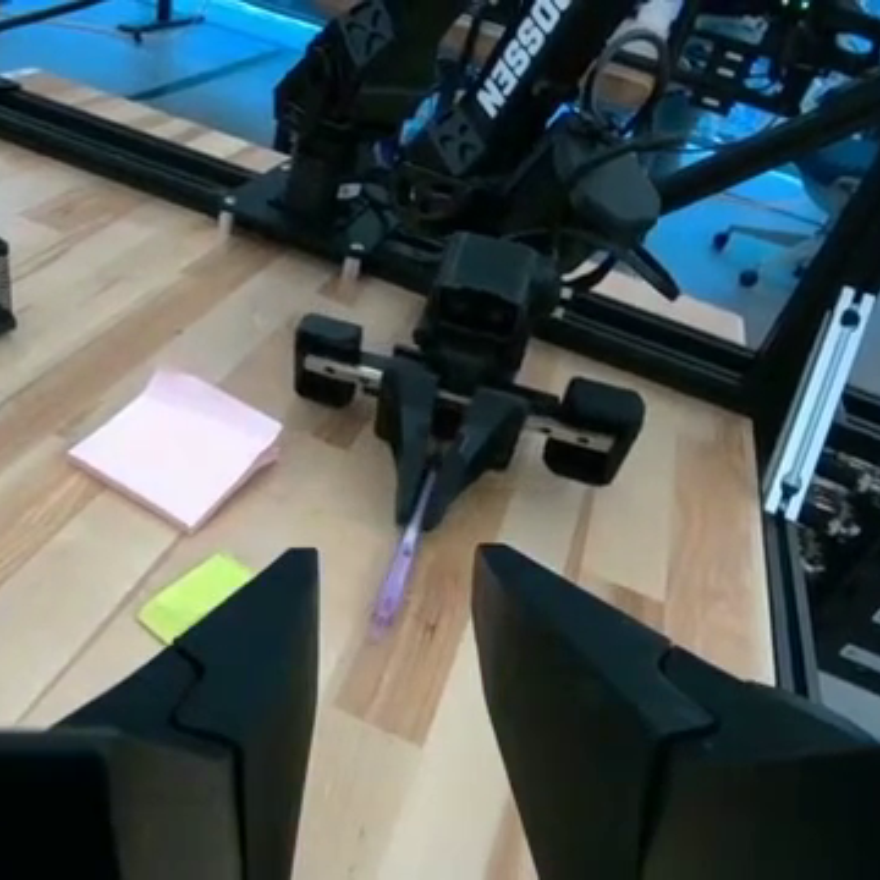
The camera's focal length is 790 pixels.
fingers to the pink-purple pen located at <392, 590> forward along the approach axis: 0.21 m
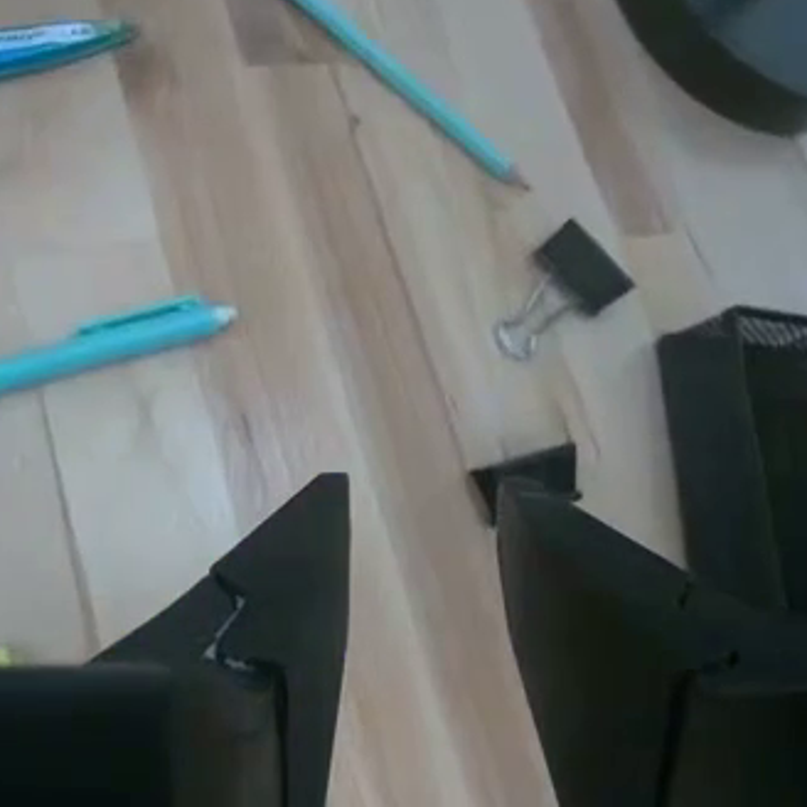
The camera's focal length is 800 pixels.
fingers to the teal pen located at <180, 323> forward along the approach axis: 0.13 m
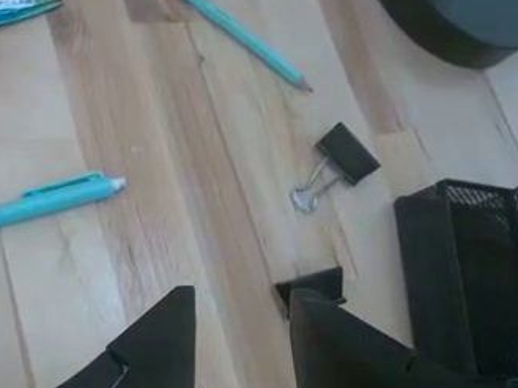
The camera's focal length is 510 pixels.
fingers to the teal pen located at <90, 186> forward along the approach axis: 0.13 m
